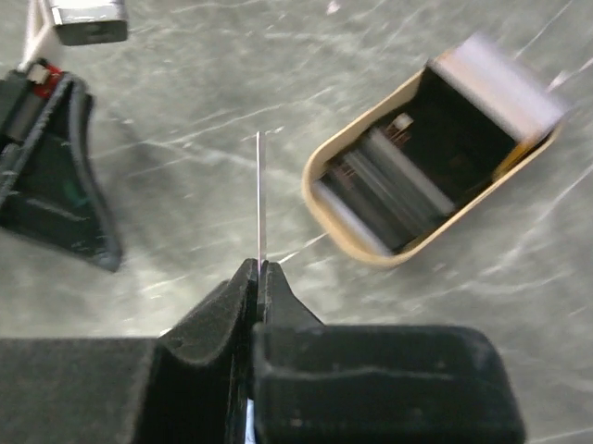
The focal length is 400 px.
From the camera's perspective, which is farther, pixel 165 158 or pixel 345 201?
pixel 165 158

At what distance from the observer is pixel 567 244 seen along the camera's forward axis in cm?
30.6

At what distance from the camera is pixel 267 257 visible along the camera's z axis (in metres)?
0.32

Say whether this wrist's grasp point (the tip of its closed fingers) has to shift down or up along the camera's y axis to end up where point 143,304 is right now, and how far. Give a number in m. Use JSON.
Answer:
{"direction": "down", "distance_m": 0.050}

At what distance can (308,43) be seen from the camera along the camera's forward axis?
1.226 feet

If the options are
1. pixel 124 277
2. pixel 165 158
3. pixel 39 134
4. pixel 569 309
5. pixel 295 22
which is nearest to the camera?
pixel 39 134

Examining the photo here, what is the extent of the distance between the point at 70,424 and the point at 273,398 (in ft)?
0.05

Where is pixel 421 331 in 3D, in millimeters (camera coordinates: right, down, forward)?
(11, 9, 35)

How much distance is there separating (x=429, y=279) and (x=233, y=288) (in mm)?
230

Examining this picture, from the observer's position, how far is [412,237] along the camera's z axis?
293mm

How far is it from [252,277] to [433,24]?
342 millimetres

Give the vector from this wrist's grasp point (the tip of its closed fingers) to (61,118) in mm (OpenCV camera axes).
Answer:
(-128, -80, 83)

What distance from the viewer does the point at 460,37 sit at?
0.36m

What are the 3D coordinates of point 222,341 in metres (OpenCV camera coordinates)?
(-0.014, 0.022, 0.074)

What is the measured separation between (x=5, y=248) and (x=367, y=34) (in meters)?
0.38

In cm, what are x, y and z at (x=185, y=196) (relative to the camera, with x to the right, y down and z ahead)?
(-9.6, -2.2, 34.4)

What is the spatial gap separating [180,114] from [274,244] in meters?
0.15

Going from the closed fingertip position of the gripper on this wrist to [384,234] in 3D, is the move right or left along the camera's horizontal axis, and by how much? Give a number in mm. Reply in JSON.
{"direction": "right", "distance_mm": 77}

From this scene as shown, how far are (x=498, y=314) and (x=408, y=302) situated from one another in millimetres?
64

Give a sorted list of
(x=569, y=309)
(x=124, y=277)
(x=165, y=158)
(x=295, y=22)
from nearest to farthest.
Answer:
(x=569, y=309) → (x=124, y=277) → (x=165, y=158) → (x=295, y=22)

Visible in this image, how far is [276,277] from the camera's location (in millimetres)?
122

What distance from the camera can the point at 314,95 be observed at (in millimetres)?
359

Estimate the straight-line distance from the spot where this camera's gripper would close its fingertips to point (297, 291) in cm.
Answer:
16.9

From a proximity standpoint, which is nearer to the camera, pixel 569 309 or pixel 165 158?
pixel 569 309

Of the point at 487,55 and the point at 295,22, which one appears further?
the point at 295,22

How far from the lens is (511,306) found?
298 mm

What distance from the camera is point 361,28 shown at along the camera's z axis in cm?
37.3
